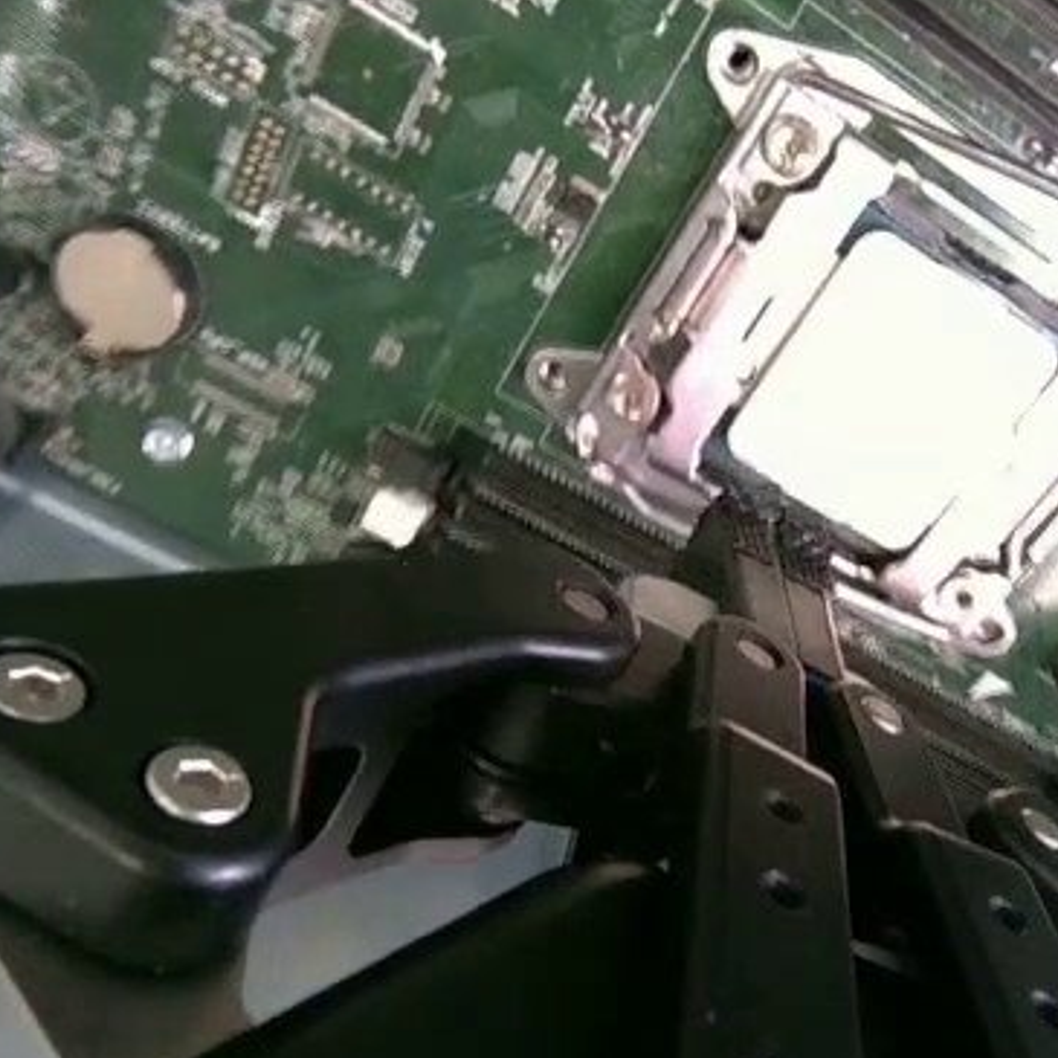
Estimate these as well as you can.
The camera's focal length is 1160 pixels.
If this photo were rotated 90 degrees counterclockwise, would the metal-framed socket end up above or below the cpu?
Below.
If a scanner swept across the photo starting from its left edge, which would it reach first, the cpu or the metal-framed socket?
The metal-framed socket.
